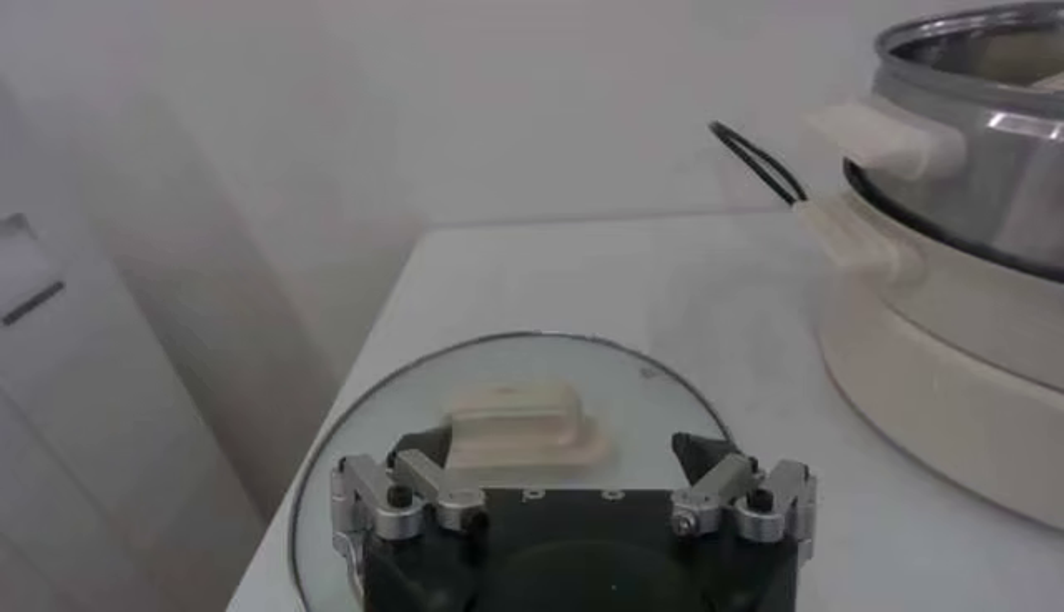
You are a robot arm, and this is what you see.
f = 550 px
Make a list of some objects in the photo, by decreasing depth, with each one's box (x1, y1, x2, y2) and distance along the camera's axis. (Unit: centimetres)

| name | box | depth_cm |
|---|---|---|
| white cabinet | [0, 88, 263, 612] | 52.0 |
| stainless steel steamer pot | [846, 3, 1064, 281] | 37.9 |

